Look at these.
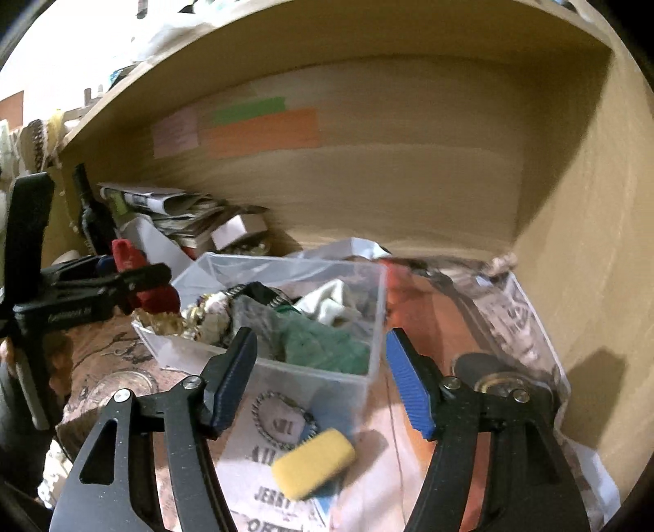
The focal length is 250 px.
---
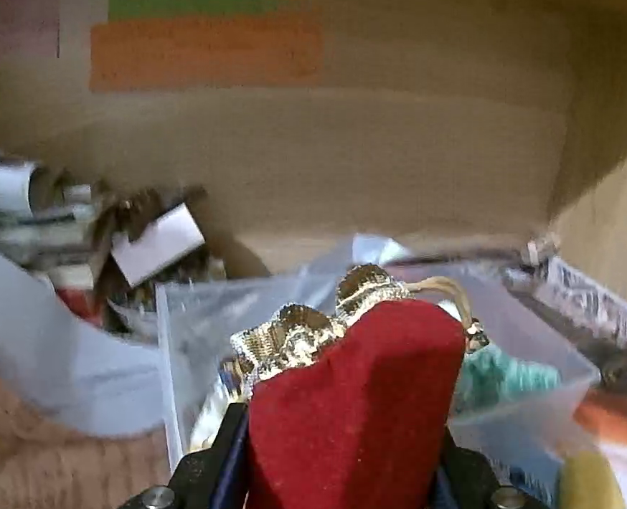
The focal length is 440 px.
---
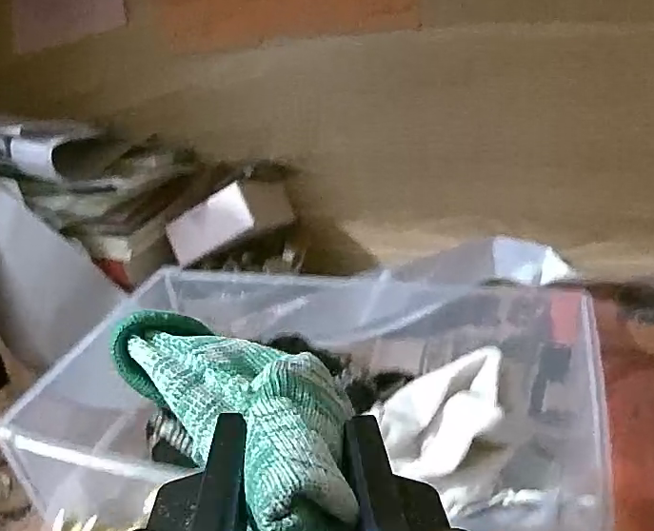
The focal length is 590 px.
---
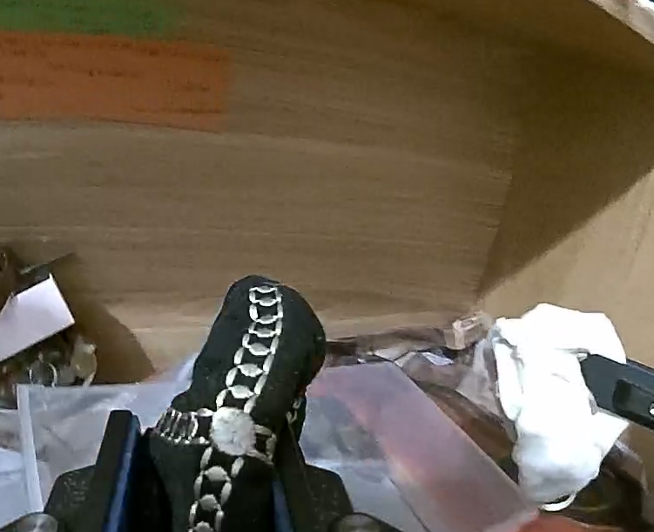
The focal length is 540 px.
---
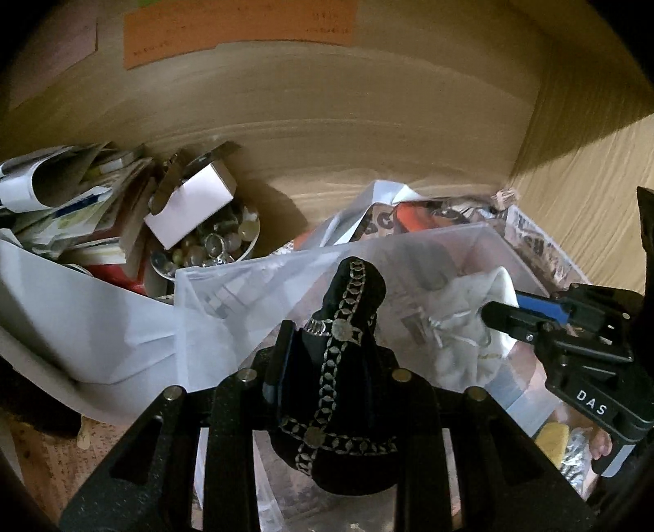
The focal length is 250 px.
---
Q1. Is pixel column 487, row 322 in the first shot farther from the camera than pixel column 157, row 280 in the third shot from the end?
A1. no

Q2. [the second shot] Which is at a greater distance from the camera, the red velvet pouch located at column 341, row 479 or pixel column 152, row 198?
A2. pixel column 152, row 198

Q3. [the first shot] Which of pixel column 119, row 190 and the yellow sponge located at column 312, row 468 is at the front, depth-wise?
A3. the yellow sponge located at column 312, row 468

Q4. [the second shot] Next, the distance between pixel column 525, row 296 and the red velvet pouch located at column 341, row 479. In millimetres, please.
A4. about 446 millimeters

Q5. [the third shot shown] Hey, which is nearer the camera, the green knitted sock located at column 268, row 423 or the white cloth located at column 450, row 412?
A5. the green knitted sock

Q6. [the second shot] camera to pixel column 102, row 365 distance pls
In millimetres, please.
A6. about 298 millimeters

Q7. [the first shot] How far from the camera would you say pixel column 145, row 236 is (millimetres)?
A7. about 360 millimeters

